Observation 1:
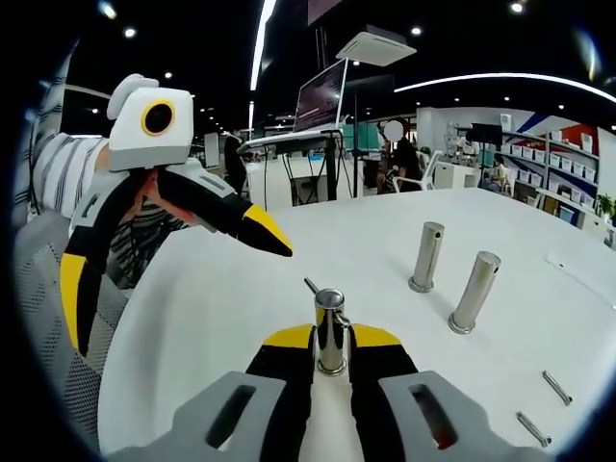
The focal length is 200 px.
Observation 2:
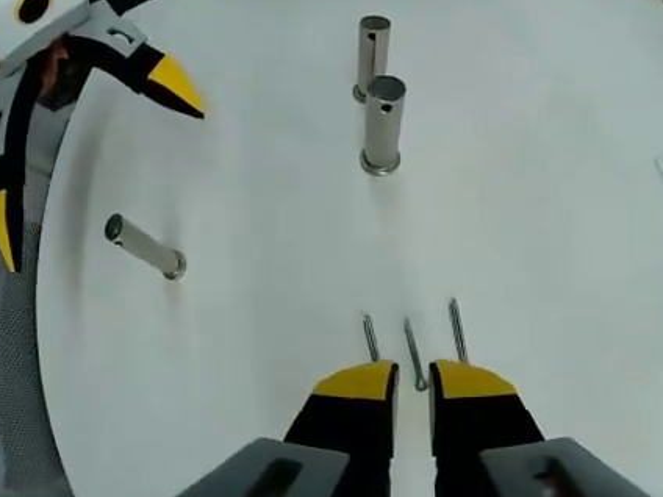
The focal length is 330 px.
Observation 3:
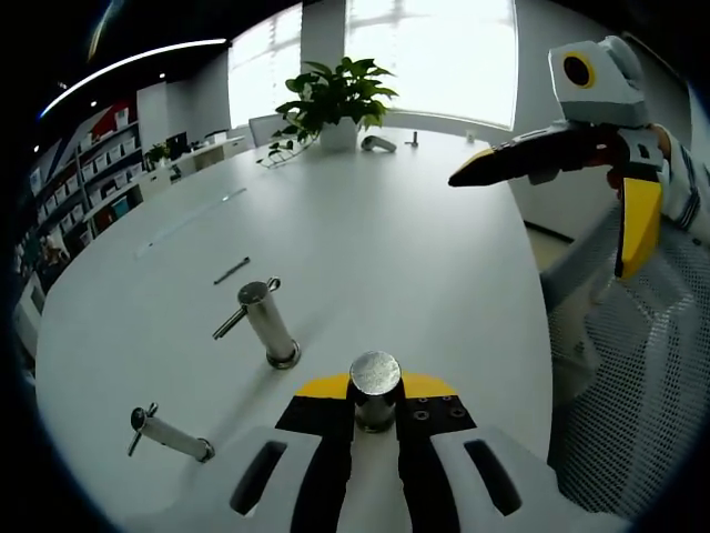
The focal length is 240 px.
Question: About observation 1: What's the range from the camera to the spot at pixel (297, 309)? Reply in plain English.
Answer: The spot at pixel (297, 309) appears at a camera distance of 6.4 inches.

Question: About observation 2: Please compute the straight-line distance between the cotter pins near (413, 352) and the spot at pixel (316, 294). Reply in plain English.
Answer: The real-world distance between the cotter pins near (413, 352) and the spot at pixel (316, 294) is approximately 2.3 inches.

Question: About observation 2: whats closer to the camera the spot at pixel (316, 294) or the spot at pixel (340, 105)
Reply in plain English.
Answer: When the spot at pixel (316, 294) and the spot at pixel (340, 105) are compared by distance to the camera, the closer is the spot at pixel (316, 294).

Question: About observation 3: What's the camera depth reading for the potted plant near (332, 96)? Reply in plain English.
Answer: The camera is separated from the potted plant near (332, 96) by 23.9 inches.

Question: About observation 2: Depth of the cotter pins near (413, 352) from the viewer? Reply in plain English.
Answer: The distance from the camera to the cotter pins near (413, 352) is 6.3 inches.

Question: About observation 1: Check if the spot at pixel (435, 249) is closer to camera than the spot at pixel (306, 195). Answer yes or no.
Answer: Yes

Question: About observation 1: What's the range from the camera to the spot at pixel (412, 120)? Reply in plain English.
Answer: Looking through the camera, the spot at pixel (412, 120) is about 197.5 inches away.

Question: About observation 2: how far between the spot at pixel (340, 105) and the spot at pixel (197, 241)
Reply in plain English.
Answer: The segment joining the spot at pixel (340, 105) and the spot at pixel (197, 241) has a length of 5.2 inches.

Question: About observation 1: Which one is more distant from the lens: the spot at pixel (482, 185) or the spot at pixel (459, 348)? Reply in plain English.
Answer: Ranking the spot at pixel (482, 185) and the spot at pixel (459, 348) by depth, the farther comes out as the spot at pixel (482, 185).

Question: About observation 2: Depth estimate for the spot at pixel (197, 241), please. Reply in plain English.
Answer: The distance between the lens and the spot at pixel (197, 241) is 7.6 inches.

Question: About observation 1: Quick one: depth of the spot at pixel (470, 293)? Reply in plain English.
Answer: Looking through the camera, the spot at pixel (470, 293) is about 4.4 inches away.

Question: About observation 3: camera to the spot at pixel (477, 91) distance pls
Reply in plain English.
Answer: The z-distance from the camera to the spot at pixel (477, 91) is 60.6 inches.

